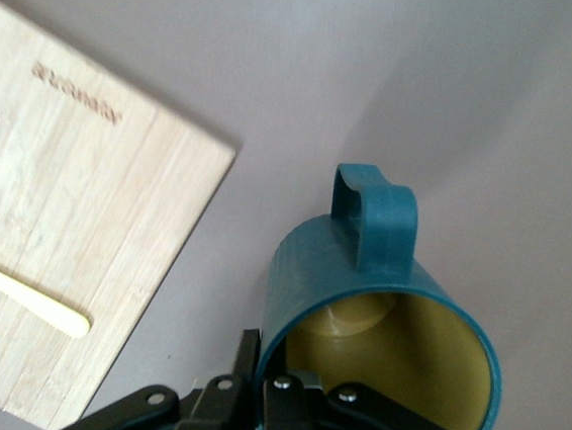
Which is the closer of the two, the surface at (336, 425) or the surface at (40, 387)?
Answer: the surface at (336, 425)
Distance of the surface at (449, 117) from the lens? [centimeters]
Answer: around 29.1 cm
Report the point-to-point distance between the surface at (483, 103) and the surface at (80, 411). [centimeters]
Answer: around 43.8 cm
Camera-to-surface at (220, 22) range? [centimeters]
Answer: around 27.8 cm
